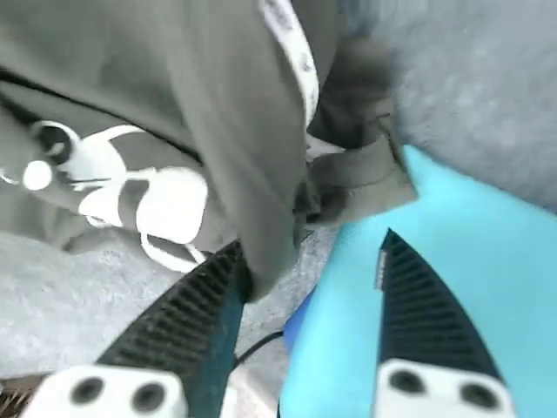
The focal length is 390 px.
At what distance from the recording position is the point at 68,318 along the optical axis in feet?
0.917

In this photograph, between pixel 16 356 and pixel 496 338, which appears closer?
pixel 496 338

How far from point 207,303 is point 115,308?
0.643ft

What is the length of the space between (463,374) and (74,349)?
0.988 ft

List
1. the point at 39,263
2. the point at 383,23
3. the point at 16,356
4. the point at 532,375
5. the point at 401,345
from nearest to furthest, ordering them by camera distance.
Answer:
the point at 401,345
the point at 383,23
the point at 532,375
the point at 39,263
the point at 16,356

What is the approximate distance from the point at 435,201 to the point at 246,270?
0.084m

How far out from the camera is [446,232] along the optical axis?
0.531 feet

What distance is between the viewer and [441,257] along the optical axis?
164mm

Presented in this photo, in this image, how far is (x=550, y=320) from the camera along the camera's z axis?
16.5 cm

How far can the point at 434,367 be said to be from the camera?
7.7cm

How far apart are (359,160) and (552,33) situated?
0.275 ft

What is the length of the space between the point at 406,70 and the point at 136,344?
0.455 ft

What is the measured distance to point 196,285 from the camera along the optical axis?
10.8 centimetres

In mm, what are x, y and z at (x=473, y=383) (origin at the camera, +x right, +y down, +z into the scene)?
(37, 34, 74)

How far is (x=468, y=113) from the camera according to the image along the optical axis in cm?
16.6

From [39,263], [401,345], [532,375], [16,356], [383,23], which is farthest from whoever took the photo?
[16,356]

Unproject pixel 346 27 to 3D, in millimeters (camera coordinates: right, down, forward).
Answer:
(28, -68, 153)

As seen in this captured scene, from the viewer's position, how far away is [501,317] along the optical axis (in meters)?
0.167

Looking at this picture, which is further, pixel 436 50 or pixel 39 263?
pixel 39 263

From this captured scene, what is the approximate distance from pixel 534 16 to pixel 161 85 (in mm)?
147

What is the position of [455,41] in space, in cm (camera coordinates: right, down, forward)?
(6.9, -6.1, 15.1)

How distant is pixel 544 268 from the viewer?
162 millimetres

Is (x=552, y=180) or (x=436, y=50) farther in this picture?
(x=552, y=180)
